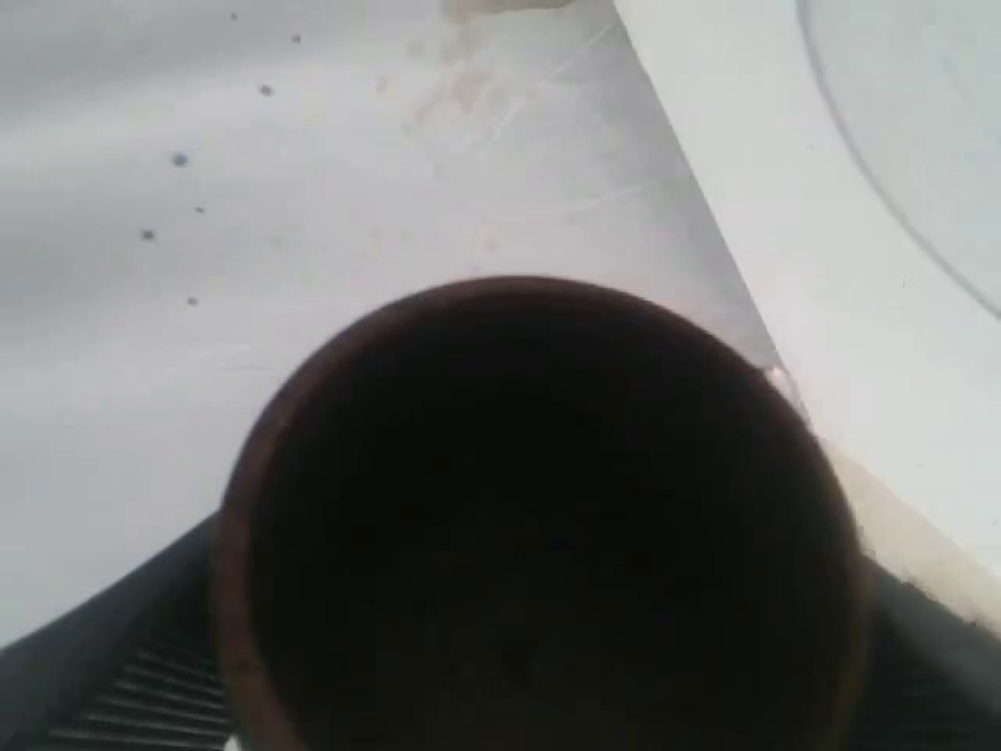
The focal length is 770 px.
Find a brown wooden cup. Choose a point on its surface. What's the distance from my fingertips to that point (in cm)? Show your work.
Where the fingertips would meet: at (508, 546), depth ≈ 12.0 cm
Brown wooden cup: at (540, 532), depth ≈ 13.2 cm
Forward = object depth - fingertip depth = 13.2 - 12.0 = 1.2 cm
Right of the fingertips ≈ 0.6 cm
Down from the fingertips ≈ 0.1 cm
Straight-line distance = √(forward² + right² + down²) = √(1.2² + 0.6² + 0.1²) = 1.3 cm
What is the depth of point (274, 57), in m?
0.566
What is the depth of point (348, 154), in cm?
59.8
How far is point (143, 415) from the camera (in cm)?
57.4
